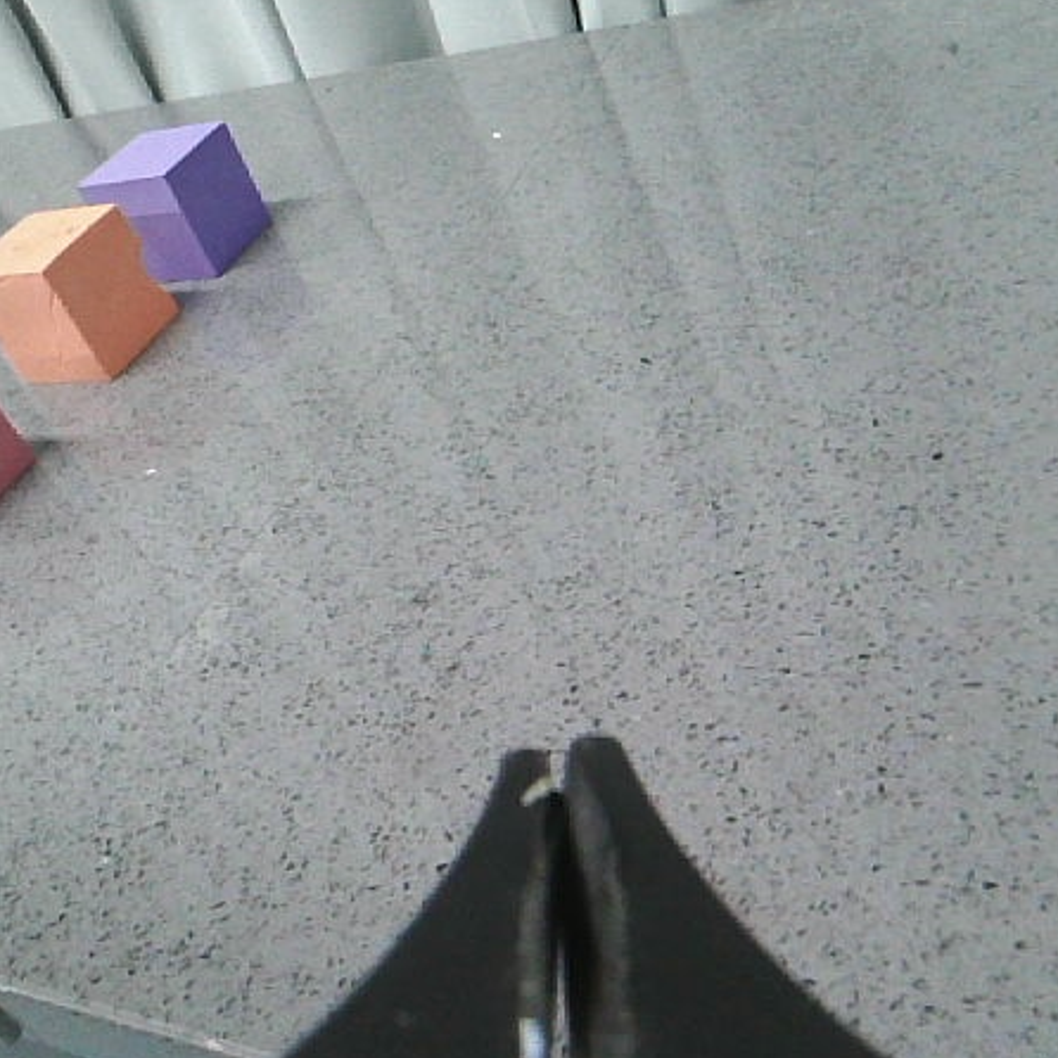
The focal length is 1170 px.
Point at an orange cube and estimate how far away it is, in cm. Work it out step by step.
Pixel: (60, 290)
Opposite edges: (19, 222), (126, 367)
Apparent size = √((126 − 19)² + (367 − 222)²) = 180 px
Actual size ≈ 8.7 cm
Distance from the camera = focal length × actual size ÷ apparent size = 1170 × 8.7 ÷ 180 = 56.5 cm
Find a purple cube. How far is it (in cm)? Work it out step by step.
Pixel: (181, 186)
Opposite edges: (133, 138), (238, 254)
Apparent size = √((238 − 133)² + (254 − 138)²) = 156 px
Actual size ≈ 8.2 cm
Distance from the camera = focal length × actual size ÷ apparent size = 1170 × 8.2 ÷ 156 = 61.5 cm
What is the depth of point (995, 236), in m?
0.44
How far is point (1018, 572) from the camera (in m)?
0.32
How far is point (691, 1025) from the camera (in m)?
0.07
